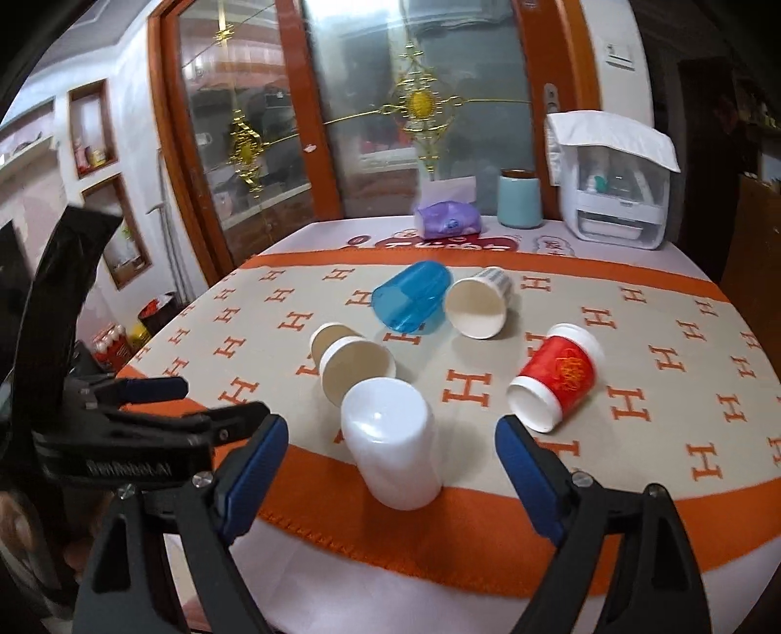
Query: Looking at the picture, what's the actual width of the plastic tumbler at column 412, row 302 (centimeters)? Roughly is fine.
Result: 7 cm
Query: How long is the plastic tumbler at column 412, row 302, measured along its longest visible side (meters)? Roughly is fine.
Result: 0.11 m
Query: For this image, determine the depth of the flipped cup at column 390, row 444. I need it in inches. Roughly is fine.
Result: 6 in
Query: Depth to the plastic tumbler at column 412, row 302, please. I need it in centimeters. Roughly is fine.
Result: 33 cm
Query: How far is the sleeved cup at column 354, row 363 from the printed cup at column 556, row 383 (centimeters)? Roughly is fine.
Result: 17 cm
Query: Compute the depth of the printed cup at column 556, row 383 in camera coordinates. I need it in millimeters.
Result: 200 mm
